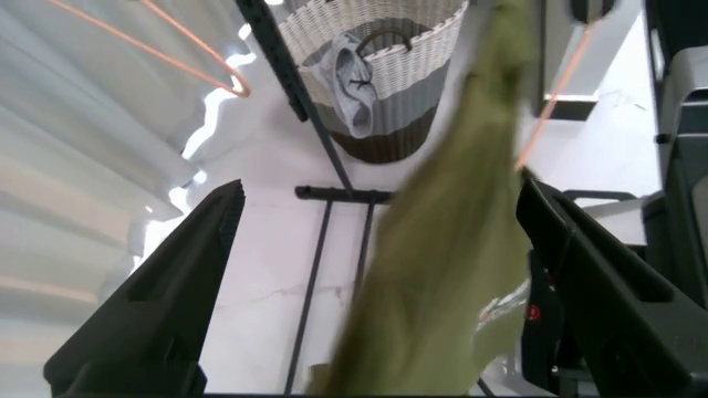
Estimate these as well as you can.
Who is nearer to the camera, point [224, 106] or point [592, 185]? Point [592, 185].
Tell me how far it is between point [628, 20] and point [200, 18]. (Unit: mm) About 1314 mm.
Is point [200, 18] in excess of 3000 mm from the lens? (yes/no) No.
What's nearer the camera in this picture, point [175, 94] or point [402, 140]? Point [402, 140].
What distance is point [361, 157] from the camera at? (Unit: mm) About 1199 mm.
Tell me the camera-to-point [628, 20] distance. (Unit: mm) About 818 mm.
